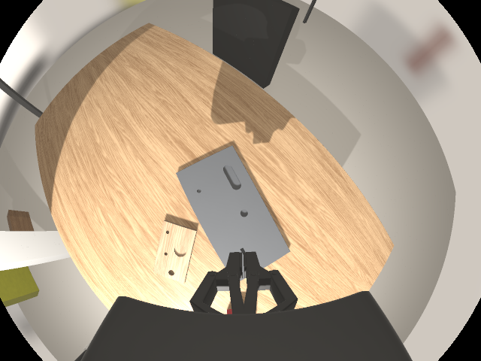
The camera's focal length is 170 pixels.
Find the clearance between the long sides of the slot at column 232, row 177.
~1.5 cm

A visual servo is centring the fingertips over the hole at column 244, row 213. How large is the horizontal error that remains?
~4.3 cm

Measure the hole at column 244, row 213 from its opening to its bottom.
~0.6 cm

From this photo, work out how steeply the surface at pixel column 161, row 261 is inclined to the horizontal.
~0°

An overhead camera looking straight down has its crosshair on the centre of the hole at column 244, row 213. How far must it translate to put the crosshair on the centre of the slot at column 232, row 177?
~5.9 cm

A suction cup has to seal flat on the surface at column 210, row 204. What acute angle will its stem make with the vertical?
~0°

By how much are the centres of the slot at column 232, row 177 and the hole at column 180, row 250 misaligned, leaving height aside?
~14.3 cm

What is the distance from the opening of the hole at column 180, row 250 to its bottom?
~0.4 cm

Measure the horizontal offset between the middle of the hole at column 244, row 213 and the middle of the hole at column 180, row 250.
~11.7 cm

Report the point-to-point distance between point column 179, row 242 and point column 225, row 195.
~10.4 cm

